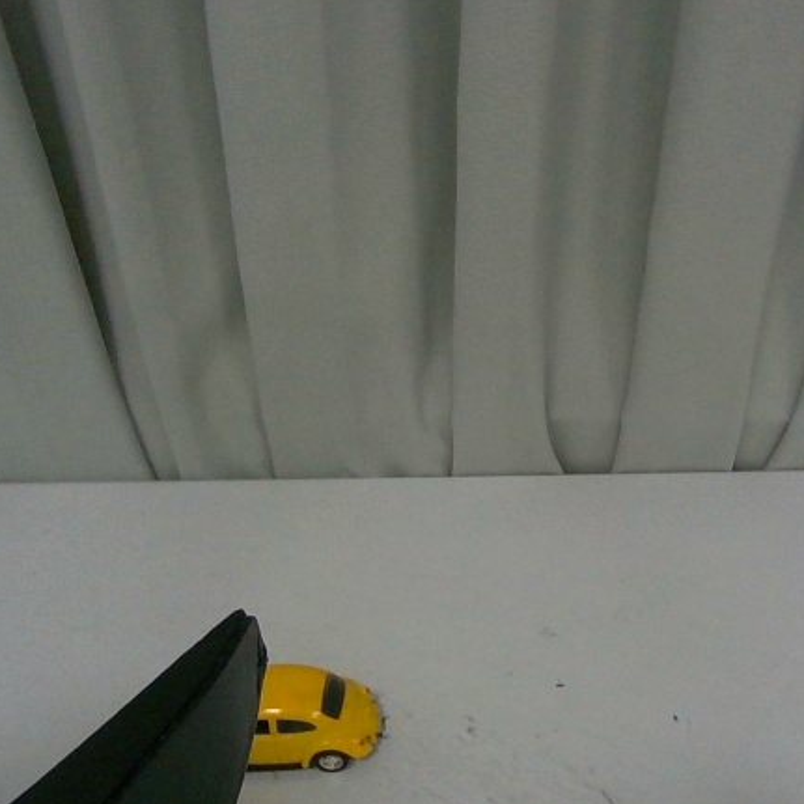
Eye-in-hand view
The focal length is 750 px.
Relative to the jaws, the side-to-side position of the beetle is 8 cm left.
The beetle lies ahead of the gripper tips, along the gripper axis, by 16 cm.
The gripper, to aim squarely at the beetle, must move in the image down.
